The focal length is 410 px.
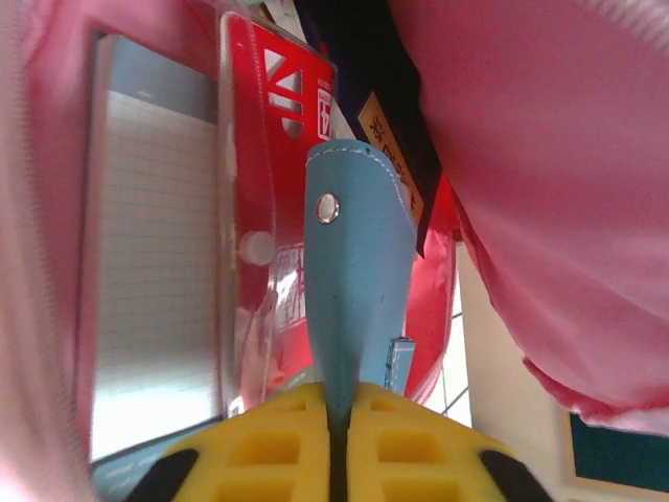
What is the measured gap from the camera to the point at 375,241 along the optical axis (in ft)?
0.297

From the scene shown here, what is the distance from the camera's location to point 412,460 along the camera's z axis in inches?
2.87

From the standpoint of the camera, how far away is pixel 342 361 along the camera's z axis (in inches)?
3.43

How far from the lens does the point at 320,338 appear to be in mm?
90

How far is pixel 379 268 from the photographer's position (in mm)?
92

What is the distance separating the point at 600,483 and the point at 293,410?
25.43 inches

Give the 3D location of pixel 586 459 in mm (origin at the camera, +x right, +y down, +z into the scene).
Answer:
(340, 275, 547)

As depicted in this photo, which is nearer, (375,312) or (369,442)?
(369,442)

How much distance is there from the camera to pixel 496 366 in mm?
597

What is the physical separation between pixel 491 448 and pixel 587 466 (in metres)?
0.631

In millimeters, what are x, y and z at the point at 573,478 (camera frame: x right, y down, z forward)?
(327, 306, 556)

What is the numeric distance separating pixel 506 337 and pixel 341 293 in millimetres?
568

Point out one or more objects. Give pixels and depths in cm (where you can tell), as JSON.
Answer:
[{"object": "blue case", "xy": [355, 272], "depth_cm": 8.8}, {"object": "red packet", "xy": [272, 157]}, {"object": "lined notebook", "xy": [146, 261]}]

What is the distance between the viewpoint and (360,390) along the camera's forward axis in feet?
0.282

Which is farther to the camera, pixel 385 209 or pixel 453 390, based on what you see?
pixel 453 390

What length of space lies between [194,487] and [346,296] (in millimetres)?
45

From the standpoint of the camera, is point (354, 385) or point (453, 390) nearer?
point (354, 385)

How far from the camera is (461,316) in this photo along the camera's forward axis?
1.818 ft
